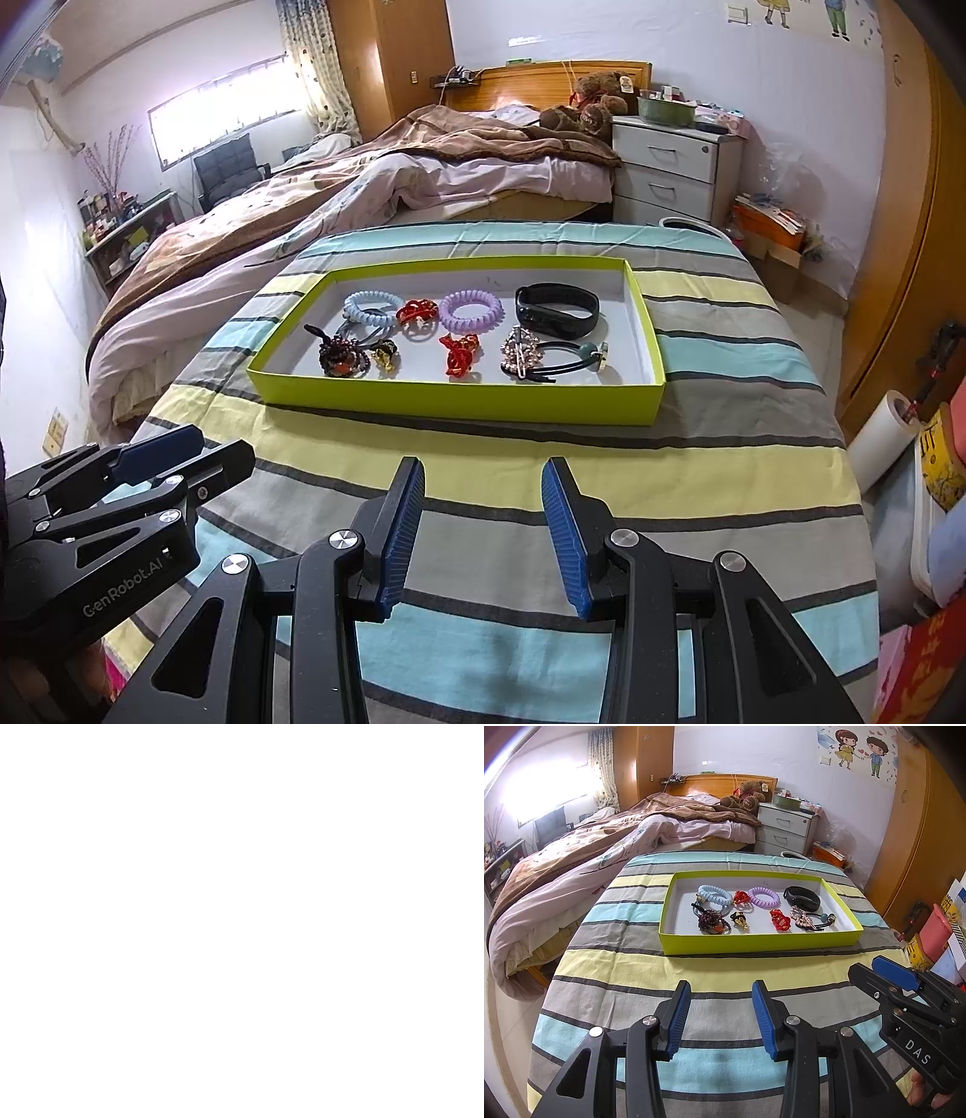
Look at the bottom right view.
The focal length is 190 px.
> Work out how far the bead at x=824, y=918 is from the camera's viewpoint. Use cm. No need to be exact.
26
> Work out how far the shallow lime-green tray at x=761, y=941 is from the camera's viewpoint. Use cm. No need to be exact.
21
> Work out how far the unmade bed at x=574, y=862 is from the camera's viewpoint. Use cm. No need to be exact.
53
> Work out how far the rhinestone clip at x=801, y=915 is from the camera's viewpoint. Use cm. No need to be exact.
27
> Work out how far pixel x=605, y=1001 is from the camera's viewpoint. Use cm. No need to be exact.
16
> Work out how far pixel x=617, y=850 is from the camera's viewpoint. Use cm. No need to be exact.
55
